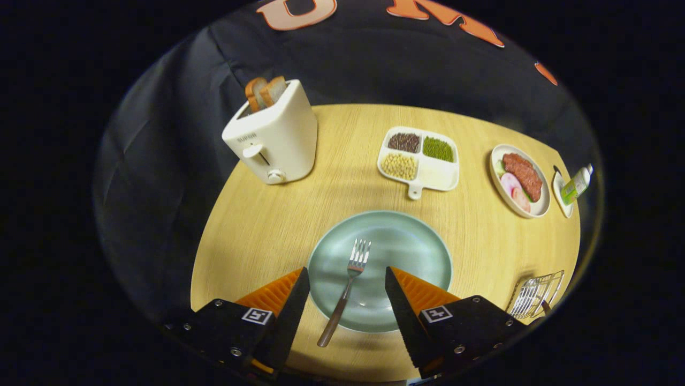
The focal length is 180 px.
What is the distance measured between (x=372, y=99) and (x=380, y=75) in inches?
4.83

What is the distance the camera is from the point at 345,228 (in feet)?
0.861

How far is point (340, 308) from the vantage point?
0.188 metres

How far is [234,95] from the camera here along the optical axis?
1.539ft

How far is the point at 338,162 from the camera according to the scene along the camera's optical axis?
0.368m

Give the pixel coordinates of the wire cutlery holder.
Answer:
(535, 295)

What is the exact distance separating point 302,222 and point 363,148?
0.225 metres

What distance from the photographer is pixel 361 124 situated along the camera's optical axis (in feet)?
1.401

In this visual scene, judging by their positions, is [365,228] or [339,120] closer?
[365,228]

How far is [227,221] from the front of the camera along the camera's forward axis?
0.335 m

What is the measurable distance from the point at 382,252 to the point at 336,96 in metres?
0.621

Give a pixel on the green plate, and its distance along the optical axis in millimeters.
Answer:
(423,252), 234 millimeters

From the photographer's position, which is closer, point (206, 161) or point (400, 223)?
point (400, 223)

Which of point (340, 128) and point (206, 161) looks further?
point (206, 161)

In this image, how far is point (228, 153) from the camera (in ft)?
2.117

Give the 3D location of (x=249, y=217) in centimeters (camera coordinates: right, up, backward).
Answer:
(-20.8, -4.4, -33.1)

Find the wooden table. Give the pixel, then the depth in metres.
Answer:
(257, 225), 0.319 metres

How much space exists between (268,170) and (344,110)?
1.128 ft

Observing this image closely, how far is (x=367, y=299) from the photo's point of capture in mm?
215

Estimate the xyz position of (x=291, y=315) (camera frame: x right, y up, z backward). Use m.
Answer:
(-0.035, -0.084, -0.084)
